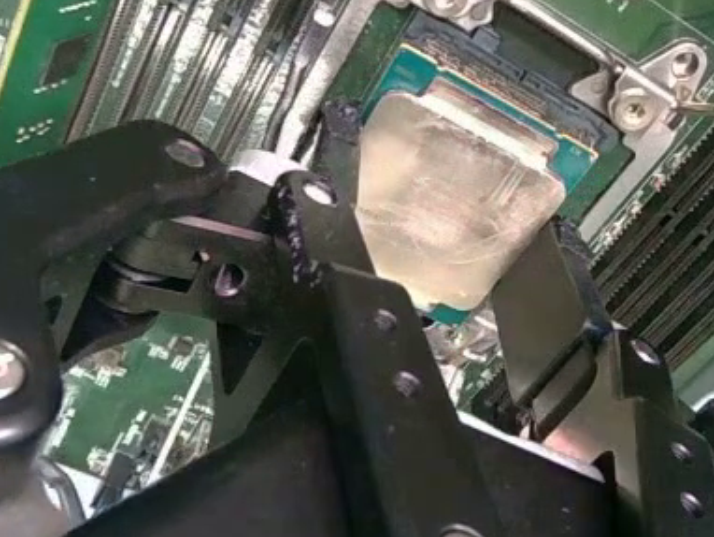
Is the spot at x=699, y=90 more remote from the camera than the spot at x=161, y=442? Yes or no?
No
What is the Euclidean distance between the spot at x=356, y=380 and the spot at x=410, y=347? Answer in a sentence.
The direct distance between the spot at x=356, y=380 and the spot at x=410, y=347 works out to 1.1cm.
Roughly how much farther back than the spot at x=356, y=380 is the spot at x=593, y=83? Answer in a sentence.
Along the optical axis, the spot at x=593, y=83 is offset behind the spot at x=356, y=380 by 7.4cm.
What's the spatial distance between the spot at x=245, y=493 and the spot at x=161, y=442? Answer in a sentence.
A string stretched from the spot at x=245, y=493 to the spot at x=161, y=442 would measure 16.4cm.
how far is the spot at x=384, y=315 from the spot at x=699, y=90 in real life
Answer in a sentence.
The direct distance between the spot at x=699, y=90 and the spot at x=384, y=315 works out to 10.3cm.
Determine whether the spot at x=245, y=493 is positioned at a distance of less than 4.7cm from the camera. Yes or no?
No
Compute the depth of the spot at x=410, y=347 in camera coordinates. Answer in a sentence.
The spot at x=410, y=347 has a depth from the camera of 8.6cm.
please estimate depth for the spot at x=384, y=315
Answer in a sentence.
The camera's distance to the spot at x=384, y=315 comes out to 8.9cm.
